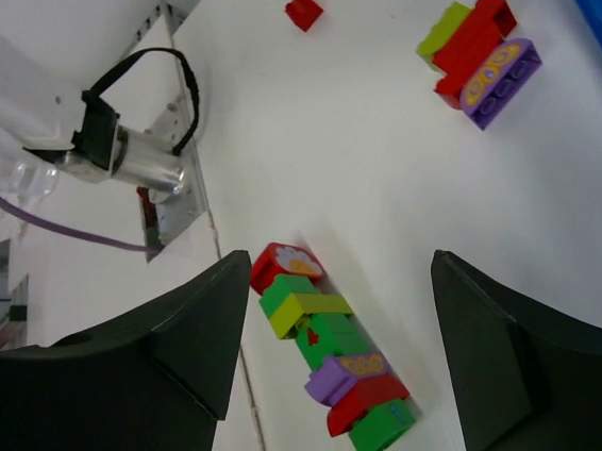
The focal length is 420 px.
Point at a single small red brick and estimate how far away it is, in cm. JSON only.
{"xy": [303, 10], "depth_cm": 44.7}
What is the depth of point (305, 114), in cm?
43.7
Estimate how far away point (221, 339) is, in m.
0.12
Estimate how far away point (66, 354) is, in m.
0.06
